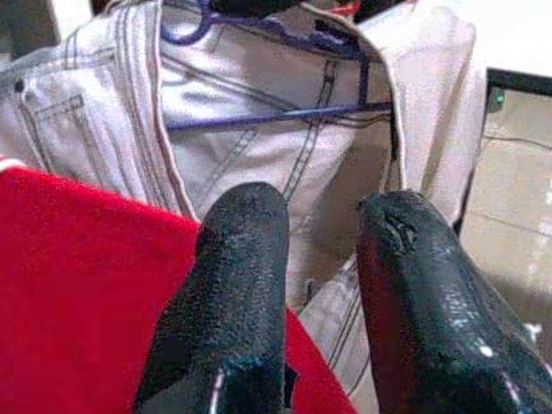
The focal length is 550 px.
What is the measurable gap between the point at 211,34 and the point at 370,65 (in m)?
0.100

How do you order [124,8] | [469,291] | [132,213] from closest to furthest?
[469,291]
[132,213]
[124,8]

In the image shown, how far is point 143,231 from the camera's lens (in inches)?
8.97

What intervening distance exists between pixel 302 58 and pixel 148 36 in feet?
0.311

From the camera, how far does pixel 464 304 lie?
0.212 ft

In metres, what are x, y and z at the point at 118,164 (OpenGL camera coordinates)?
(-0.085, 0.023, -0.295)

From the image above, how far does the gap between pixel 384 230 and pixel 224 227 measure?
23mm

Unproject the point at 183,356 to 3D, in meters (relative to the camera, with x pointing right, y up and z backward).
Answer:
(-0.010, -0.017, -0.063)

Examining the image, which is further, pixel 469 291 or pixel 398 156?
pixel 398 156

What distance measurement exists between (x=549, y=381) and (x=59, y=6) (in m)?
0.845

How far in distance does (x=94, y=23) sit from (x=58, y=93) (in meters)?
0.050

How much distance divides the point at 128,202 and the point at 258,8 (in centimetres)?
13.8

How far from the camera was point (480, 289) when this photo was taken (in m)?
0.068

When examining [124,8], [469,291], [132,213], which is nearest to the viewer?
[469,291]

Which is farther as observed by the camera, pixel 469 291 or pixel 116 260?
pixel 116 260

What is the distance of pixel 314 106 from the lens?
1.094 ft

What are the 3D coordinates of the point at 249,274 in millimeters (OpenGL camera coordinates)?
(-3, -9, -71)

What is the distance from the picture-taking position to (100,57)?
0.300m

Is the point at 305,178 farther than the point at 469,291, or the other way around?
the point at 305,178

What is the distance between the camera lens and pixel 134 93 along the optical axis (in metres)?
0.296

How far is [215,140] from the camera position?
330 mm

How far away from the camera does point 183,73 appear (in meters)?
0.330

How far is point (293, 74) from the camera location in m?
0.335
